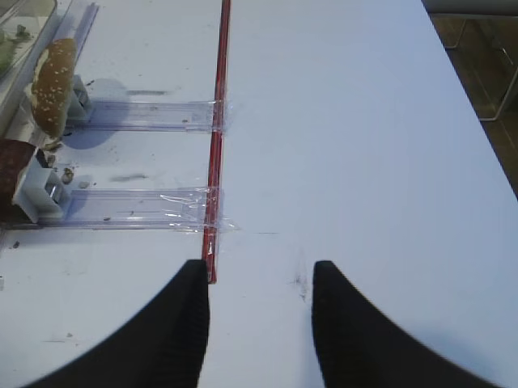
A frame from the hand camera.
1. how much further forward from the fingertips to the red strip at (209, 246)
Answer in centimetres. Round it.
~18 centimetres.
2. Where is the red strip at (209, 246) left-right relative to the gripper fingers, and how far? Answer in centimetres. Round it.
4 centimetres left.
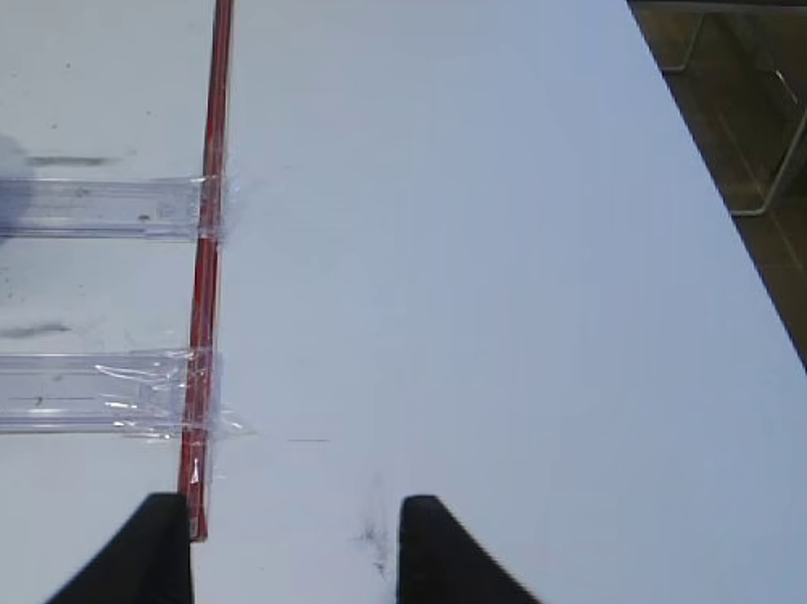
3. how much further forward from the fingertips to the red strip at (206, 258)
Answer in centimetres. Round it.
~27 centimetres.
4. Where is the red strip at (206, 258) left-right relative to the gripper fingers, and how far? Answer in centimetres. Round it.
4 centimetres left.
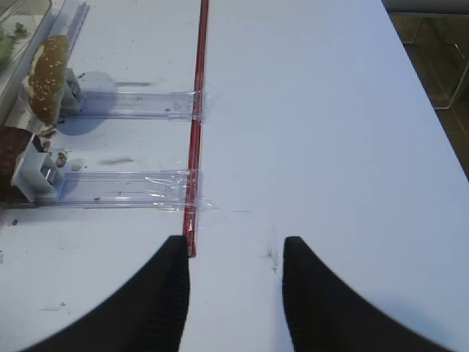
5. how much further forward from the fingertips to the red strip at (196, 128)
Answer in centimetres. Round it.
~27 centimetres.
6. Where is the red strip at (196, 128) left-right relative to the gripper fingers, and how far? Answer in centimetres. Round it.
4 centimetres left.
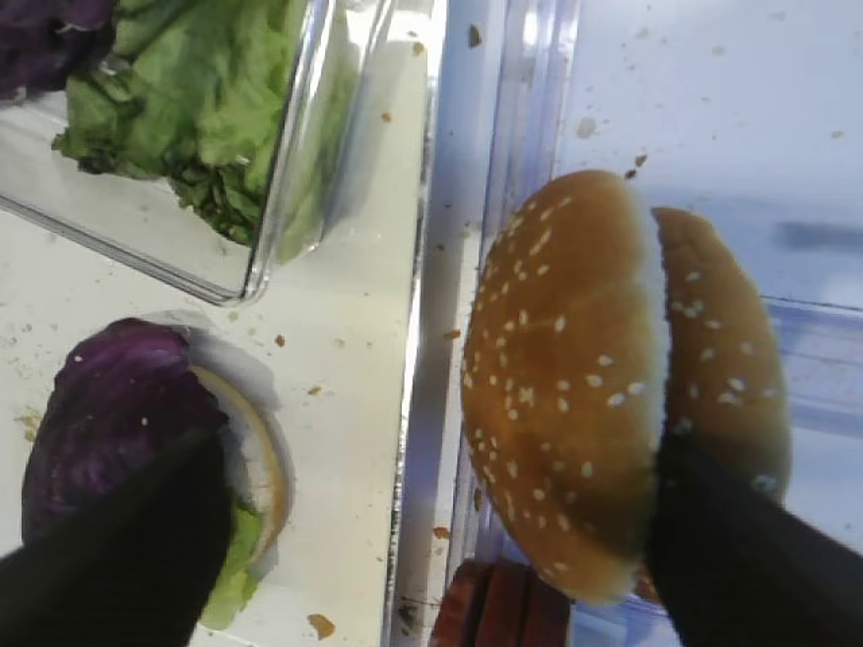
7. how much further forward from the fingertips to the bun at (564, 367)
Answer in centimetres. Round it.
~1 centimetre.
